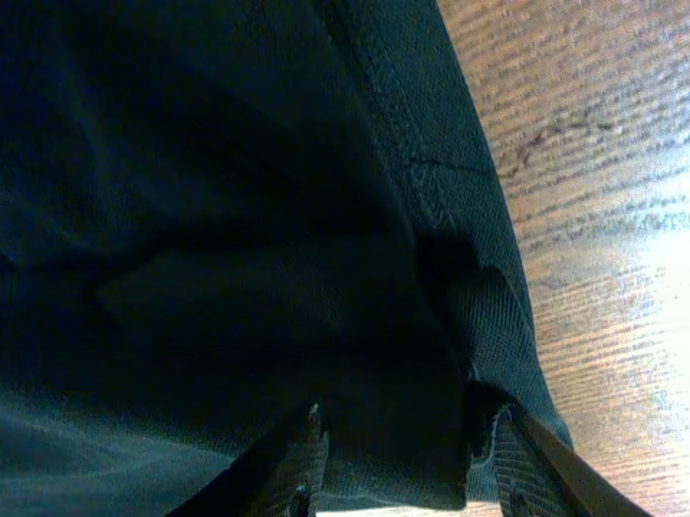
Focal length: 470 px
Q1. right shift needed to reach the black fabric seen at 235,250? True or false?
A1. False.

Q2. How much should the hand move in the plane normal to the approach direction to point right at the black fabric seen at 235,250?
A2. You'd move 1.9 in left and 0.8 in up.

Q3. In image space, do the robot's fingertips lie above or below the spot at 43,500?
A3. The robot's fingertips appear above the spot at 43,500 in the frame.

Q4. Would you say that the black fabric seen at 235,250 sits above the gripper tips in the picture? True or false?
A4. True.

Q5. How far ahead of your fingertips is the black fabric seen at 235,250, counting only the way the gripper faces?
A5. Roughly 1.7 in ahead of the tips.

